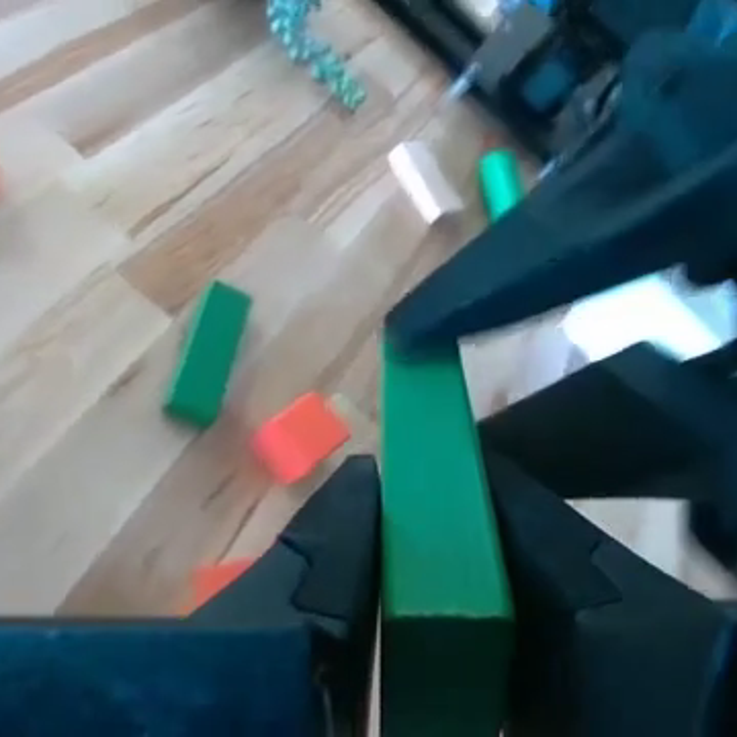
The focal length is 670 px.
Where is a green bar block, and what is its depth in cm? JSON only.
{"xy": [199, 387], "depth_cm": 31.3}
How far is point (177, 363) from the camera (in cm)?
32.7
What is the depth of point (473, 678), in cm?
7.5
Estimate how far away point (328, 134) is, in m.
0.464
